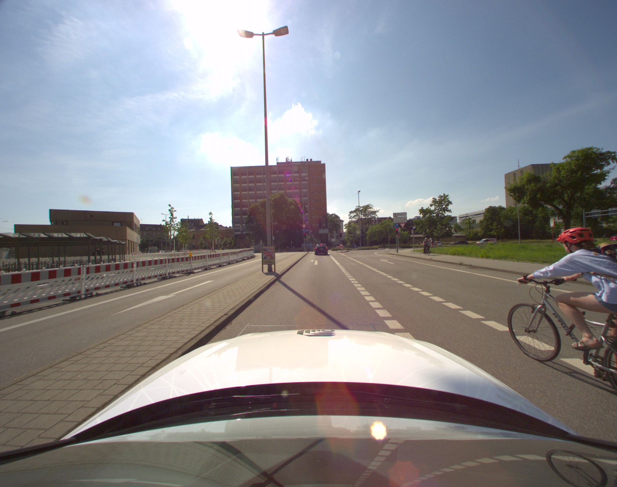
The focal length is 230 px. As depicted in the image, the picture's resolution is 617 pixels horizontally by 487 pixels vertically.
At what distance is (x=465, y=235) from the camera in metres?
79.5

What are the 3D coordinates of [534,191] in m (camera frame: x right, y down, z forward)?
(26.88, -6.12, 28.04)

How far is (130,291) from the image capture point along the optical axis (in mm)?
8674

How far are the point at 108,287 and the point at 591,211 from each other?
9925cm

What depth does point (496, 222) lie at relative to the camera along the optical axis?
5894cm

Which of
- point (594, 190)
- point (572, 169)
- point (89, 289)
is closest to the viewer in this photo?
point (89, 289)

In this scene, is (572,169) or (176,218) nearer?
(176,218)

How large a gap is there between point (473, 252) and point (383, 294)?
57.4ft

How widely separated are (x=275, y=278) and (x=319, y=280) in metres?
1.80

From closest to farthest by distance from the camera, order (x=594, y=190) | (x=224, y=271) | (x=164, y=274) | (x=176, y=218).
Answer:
(x=164, y=274)
(x=224, y=271)
(x=176, y=218)
(x=594, y=190)

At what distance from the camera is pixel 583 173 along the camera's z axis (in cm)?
2510

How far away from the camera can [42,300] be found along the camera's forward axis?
6.67m

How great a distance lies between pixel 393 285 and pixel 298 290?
340 cm

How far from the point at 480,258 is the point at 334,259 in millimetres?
11224

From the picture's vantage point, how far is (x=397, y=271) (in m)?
11.9

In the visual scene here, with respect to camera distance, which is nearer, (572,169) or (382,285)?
(382,285)

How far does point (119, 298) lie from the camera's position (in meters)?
7.34

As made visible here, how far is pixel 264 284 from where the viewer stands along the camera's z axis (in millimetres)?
7946

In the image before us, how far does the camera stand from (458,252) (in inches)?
803

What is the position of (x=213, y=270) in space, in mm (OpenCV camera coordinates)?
(-6597, 1860, 15338)

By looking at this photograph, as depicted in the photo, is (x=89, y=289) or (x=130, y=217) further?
(x=130, y=217)

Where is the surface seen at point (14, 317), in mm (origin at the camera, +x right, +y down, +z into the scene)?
(-7414, 1840, 5734)

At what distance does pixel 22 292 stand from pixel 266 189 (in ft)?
37.4
